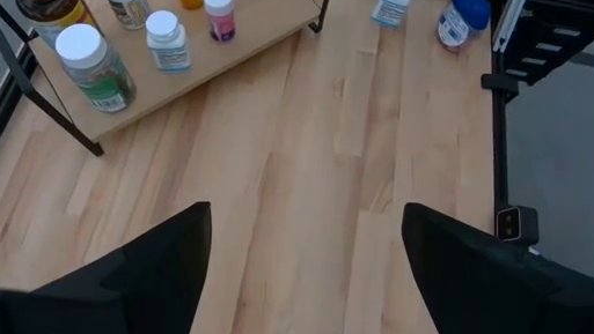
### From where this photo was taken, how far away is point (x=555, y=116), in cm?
165.9 cm

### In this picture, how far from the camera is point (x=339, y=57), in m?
0.622 m

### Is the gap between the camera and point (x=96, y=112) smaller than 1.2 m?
yes

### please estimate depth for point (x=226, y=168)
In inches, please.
21.1 in

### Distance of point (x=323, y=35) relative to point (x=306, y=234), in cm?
33.8 cm

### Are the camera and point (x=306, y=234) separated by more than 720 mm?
no

